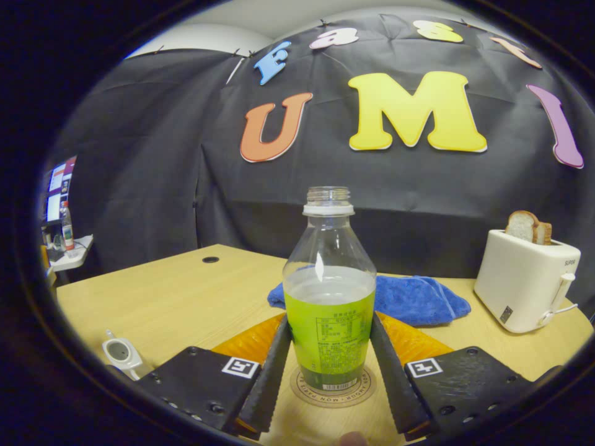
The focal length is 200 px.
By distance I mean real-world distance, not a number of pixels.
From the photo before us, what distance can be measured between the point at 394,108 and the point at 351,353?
1.954 ft

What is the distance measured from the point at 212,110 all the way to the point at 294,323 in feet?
4.29

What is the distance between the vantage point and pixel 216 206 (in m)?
0.89

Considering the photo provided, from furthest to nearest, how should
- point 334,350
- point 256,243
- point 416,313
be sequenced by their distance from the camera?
1. point 256,243
2. point 416,313
3. point 334,350

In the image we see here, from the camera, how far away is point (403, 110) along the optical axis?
0.40 meters

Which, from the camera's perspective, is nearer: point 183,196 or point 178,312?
point 178,312

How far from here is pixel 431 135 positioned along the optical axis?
1.184 feet

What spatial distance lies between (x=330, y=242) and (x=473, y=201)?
426 millimetres

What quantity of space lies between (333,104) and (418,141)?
306mm

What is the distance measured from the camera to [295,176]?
0.60 metres

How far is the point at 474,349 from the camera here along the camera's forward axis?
4.5 cm

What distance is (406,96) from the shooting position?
38.4 cm

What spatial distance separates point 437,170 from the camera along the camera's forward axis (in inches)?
14.29

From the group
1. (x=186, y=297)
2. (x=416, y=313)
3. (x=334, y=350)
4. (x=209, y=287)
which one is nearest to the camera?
(x=334, y=350)

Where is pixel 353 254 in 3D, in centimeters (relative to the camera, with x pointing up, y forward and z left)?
(-2.1, 11.0, -3.2)

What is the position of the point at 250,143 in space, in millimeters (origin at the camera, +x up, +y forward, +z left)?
(359, 728, 202)

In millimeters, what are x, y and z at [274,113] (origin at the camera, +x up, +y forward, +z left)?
(485, 667, 112)

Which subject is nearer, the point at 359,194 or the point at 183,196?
the point at 359,194

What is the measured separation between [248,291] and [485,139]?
69.1cm

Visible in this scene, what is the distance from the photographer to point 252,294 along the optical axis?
0.39m

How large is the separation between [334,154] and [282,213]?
0.854 feet

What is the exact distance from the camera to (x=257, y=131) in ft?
2.33

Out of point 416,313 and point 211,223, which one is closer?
point 416,313
